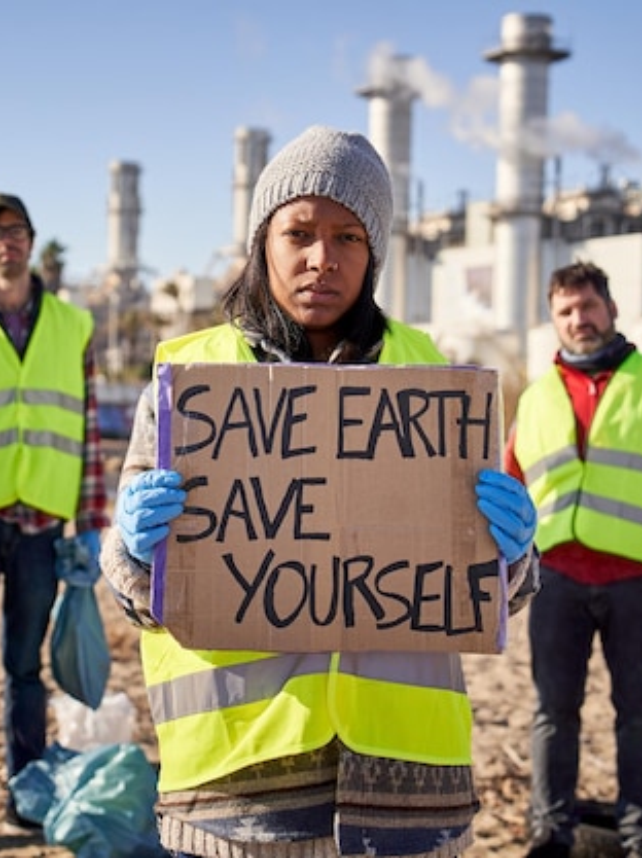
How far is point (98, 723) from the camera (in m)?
4.570
